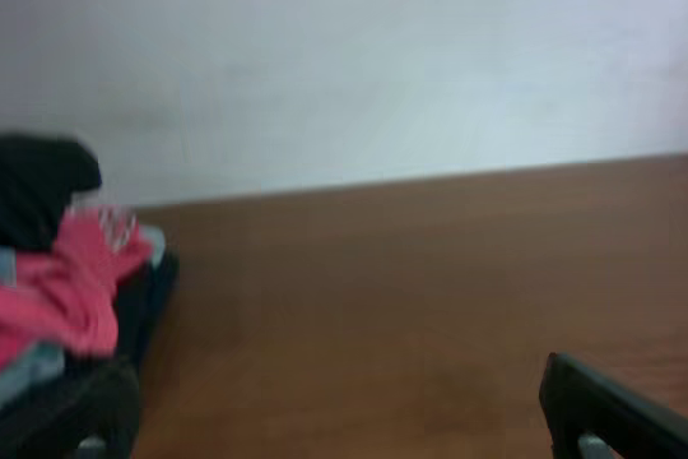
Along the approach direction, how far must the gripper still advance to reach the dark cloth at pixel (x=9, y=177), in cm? approximately 19.3 centimetres
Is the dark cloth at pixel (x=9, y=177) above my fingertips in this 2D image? yes
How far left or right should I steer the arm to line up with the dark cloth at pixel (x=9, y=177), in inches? 8.9 inches to the left
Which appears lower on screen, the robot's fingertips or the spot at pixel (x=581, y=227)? the robot's fingertips
